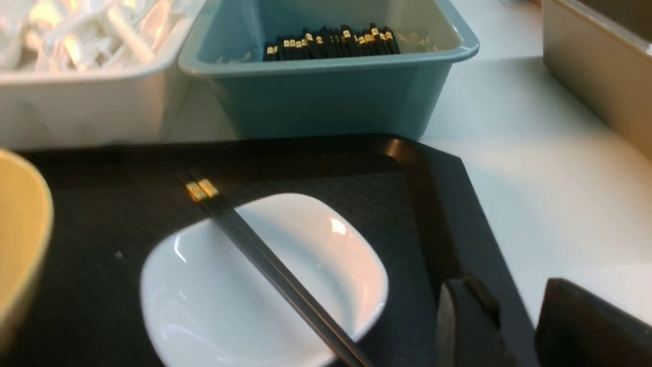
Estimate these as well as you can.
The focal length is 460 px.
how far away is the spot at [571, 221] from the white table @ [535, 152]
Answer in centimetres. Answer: It comes to 8.8 cm.
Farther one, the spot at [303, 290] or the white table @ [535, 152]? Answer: The white table @ [535, 152], by depth.
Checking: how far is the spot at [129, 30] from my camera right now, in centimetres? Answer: Estimated at 44.3 cm.
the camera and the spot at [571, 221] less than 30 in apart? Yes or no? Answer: yes
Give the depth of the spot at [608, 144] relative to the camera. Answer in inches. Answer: Estimated at 16.0 in.
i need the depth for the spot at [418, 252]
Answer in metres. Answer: Depth: 0.317 m.
